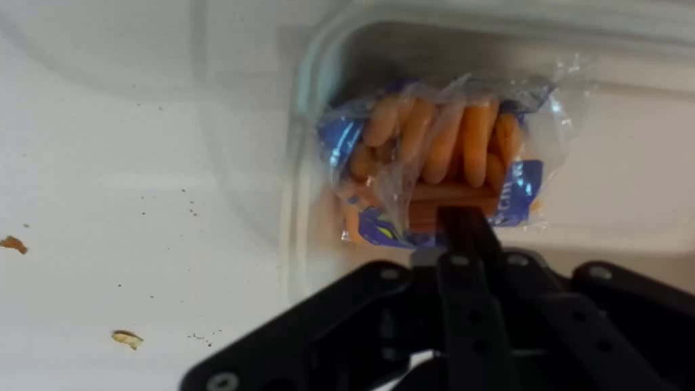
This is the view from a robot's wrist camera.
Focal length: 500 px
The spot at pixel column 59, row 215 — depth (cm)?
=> 24.3
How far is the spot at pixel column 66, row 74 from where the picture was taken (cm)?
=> 19.4
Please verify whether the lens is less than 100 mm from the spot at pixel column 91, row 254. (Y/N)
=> N
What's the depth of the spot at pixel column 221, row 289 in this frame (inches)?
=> 11.1
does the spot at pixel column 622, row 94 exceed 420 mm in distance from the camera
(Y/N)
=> N
